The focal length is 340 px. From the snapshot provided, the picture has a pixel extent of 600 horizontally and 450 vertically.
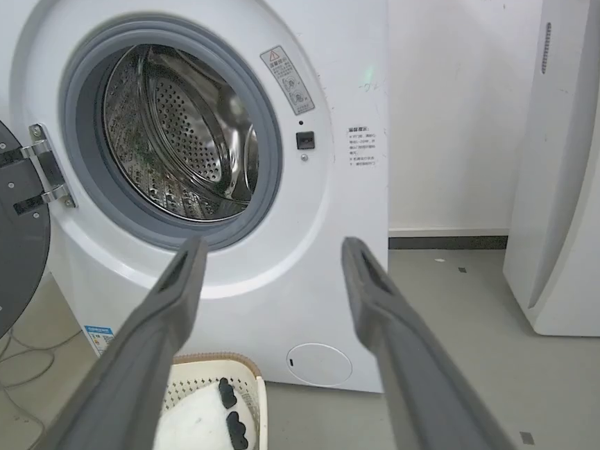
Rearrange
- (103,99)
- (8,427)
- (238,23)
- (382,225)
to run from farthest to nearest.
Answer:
(8,427) → (103,99) → (382,225) → (238,23)

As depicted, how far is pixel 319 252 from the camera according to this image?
0.488 m

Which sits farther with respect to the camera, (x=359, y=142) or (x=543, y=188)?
(x=543, y=188)

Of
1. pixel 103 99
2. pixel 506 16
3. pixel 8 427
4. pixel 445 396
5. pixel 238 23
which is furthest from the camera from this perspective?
pixel 506 16

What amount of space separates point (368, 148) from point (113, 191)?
0.423 m

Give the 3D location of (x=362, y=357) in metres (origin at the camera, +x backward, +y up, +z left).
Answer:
(-0.576, -0.220, -0.103)

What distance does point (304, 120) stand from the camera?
1.382ft

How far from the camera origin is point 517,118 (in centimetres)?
85.1

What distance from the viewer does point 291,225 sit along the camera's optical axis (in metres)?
0.495

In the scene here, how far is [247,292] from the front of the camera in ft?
1.788

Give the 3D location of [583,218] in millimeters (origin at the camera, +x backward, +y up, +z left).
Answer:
(-570, 10, -447)

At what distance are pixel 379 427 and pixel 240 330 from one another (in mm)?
288

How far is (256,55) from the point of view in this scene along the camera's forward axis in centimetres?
39.4

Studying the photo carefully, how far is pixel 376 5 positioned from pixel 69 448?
0.398 m

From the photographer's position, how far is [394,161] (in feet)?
3.137

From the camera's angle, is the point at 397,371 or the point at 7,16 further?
the point at 7,16

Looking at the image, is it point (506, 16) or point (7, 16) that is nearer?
point (7, 16)

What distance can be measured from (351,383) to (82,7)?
0.698 meters

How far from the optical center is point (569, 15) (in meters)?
0.517

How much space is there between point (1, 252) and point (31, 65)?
276 millimetres

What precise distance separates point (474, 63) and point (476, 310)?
0.568m

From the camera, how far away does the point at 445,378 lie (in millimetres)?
69

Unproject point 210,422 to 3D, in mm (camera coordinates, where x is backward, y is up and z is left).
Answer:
(-486, -291, 131)
